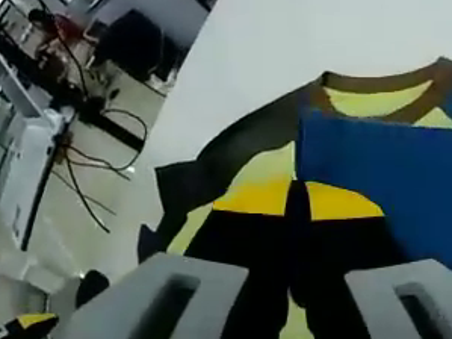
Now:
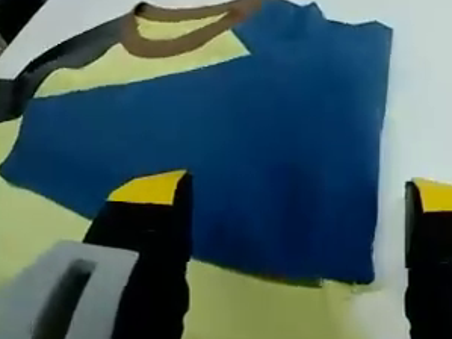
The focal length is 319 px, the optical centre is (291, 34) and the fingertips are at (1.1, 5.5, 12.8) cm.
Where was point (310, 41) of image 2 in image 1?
out of view
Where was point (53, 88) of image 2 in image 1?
[256, 173]
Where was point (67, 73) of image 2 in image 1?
[268, 157]
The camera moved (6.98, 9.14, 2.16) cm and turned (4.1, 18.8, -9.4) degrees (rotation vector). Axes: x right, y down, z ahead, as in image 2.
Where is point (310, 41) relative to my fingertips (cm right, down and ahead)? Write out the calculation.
Same point in image 1: out of view, so can't triangulate
Depth ≈ 20.5 cm
Right of the camera = (x - centre x) * depth / focal length = (310 - 291) * 20.5 / 319 = 1.2 cm
Down from the camera = (y - centre y) * depth / focal length = (41 - 34) * 20.5 / 319 = 0.4 cm
Offset = (right, down, depth) - fingertips = (1.2, 0.4, 20.5) - (1.1, 5.5, 12.8) = (0.1, -5.1, 7.7) cm
Between the fingers? no
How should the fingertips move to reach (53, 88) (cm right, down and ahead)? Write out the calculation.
Same point in image 1: (256, 173)
Lens distortion: large, but it mostly cancels out here
Without the rotation = (256, 173) rotated by (-4.1, -18.8, 9.4) degrees = (110, 201)
Disparity in y = 201 - 88 = 113 px
Pixels from centre = 201 - 34 = 167 px
Depth = (focal length * move down - pixels from centre * move ahead) / disparity = (319 * 9.14 - 167 * 2.16) / 113 = (2915.66 - 360.72) / 113 = 2554.94 / 113 = 22.6 cm
Right of the camera ≈ -21.4 cm
Down from the camera ≈ 4.9 cm
Offset = (right, down, depth) - fingertips = (-21.4, 4.9, 22.6) - (1.1, 5.5, 12.8) = (-22.5, -0.6, 9.8) cm
Between the fingers? no
